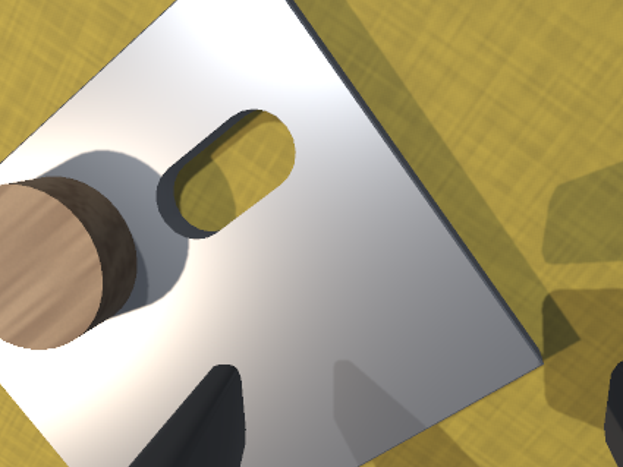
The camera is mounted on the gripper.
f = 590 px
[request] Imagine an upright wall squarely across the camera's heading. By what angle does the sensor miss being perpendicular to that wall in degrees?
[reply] 18 degrees
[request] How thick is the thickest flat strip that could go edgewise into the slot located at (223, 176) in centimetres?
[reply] 2.0 centimeters
